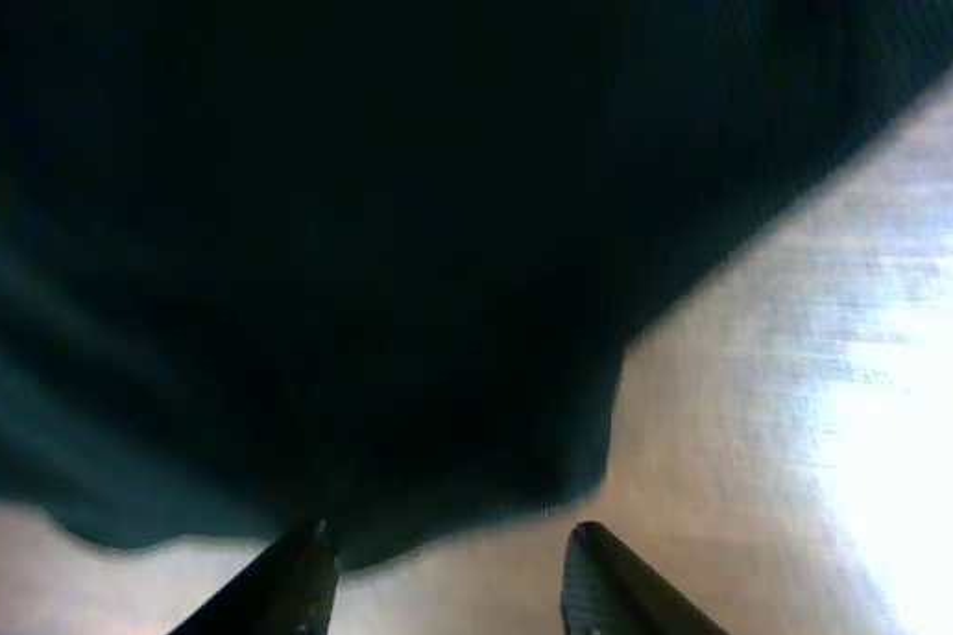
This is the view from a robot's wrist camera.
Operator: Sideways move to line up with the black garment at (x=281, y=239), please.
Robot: 0.031 metres left
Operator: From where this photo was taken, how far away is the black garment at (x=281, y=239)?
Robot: 0.113 metres
